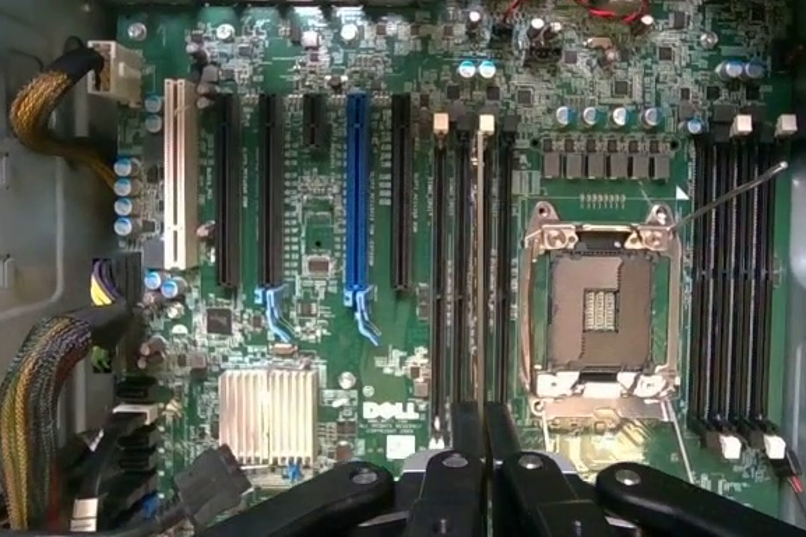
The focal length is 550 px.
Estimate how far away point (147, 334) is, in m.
0.263
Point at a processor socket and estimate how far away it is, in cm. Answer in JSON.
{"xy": [599, 305], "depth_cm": 26.2}
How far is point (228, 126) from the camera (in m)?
0.251
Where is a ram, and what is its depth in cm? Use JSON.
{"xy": [475, 270], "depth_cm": 25.9}
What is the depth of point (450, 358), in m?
0.262
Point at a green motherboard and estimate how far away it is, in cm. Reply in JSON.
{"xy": [408, 369], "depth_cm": 26.4}
